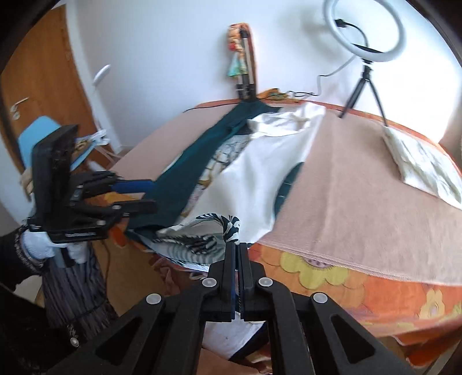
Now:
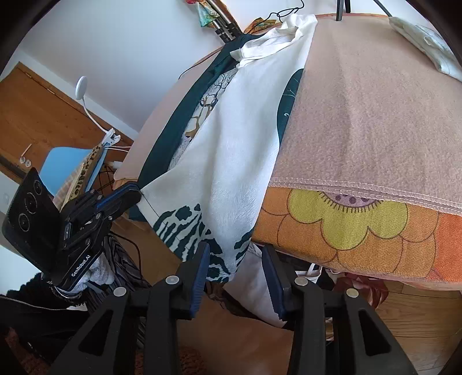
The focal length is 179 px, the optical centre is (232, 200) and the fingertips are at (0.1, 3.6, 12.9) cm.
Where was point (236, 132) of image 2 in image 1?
[244, 199]
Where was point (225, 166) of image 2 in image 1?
[232, 224]
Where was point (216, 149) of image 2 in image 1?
[227, 208]
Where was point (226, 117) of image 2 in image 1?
[237, 182]
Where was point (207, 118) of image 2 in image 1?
[220, 175]
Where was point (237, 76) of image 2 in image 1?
[249, 146]
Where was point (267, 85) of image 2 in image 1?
[272, 166]
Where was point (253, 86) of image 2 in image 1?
[260, 162]
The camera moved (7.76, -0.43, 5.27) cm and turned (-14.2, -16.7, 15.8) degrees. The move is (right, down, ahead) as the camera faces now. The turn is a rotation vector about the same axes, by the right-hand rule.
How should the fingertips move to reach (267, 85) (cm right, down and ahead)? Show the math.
In image 1: (272, 166)
Lens distortion: too large to triangulate
Depth ~ 18.0 cm
Right of the camera ~ 4.3 cm
Down from the camera ~ -13.8 cm
Offset = (right, down, depth) - fingertips = (4.3, -13.8, 18.0) - (0.1, 3.6, 12.9) = (4.2, -17.4, 5.1) cm
Is that point where the fingertips would close? no
